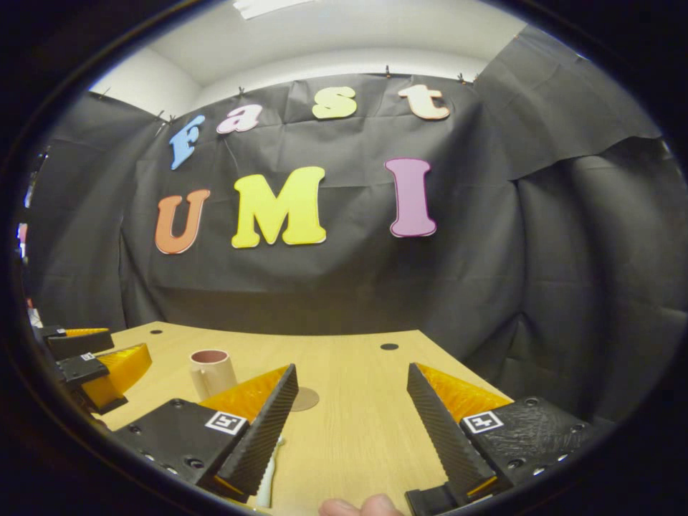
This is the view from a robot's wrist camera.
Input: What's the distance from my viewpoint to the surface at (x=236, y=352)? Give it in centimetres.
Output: 57.8 centimetres, roughly.
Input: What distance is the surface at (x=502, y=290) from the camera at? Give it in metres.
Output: I'd estimate 0.688 metres.
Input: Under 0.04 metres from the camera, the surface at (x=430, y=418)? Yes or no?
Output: no
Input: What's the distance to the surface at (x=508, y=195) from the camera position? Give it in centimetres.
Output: Roughly 68.7 centimetres.
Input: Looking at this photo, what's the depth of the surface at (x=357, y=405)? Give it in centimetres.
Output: 33.5 centimetres from the camera.
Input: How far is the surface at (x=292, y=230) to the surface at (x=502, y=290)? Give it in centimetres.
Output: roughly 80.1 centimetres
